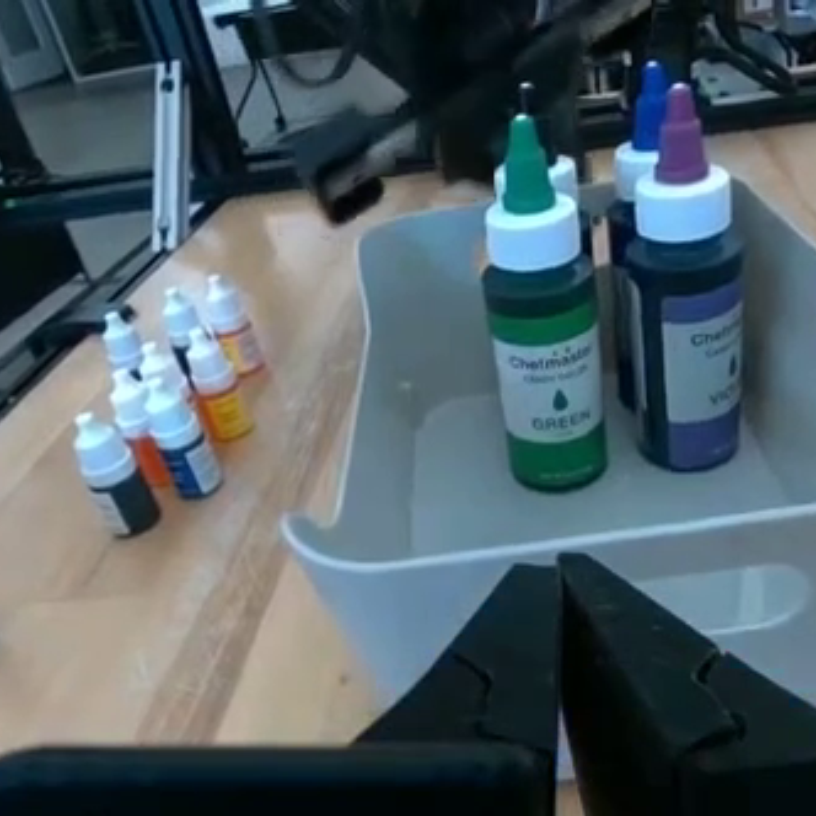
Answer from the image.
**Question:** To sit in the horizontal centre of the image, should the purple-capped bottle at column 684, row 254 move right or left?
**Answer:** left

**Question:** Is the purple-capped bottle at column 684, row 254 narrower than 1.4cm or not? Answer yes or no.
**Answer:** no

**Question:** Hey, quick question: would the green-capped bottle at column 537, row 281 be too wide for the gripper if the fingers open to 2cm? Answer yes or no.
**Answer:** yes

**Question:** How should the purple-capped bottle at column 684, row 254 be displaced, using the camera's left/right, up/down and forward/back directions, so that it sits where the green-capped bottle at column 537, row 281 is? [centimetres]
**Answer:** left: 4.3cm, down: 0.8cm, forward: 0.0cm

